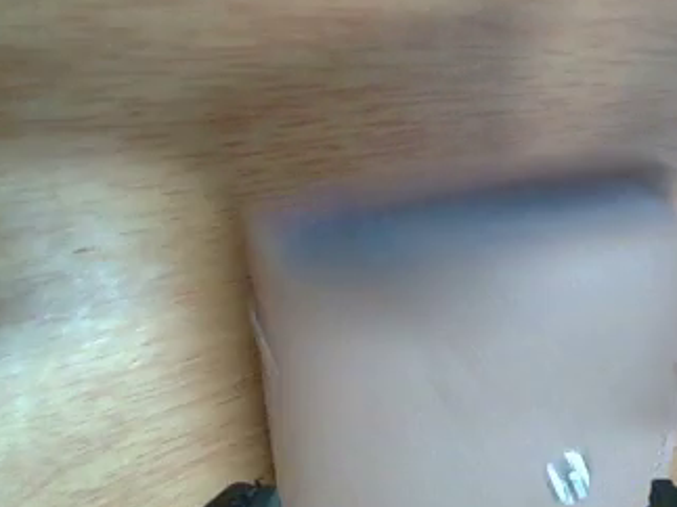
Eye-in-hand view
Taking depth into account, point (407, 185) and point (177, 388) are two inches apart.
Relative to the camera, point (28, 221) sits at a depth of four inches.
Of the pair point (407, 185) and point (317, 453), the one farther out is point (407, 185).
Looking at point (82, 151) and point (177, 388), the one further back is point (177, 388).
